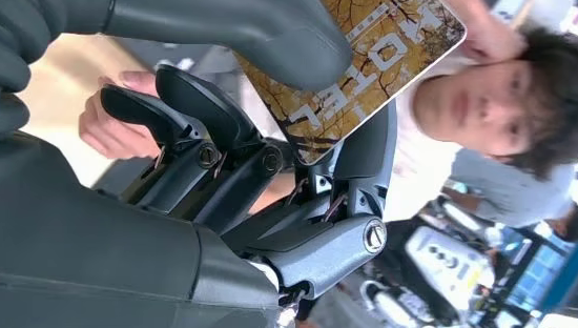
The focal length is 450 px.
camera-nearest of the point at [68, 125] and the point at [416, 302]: point at [68, 125]
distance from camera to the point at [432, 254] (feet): 6.4
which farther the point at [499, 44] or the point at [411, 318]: point at [411, 318]
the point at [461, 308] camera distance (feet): 6.1
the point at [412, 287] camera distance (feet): 6.6
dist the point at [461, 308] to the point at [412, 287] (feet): 0.8
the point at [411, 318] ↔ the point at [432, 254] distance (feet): 0.9
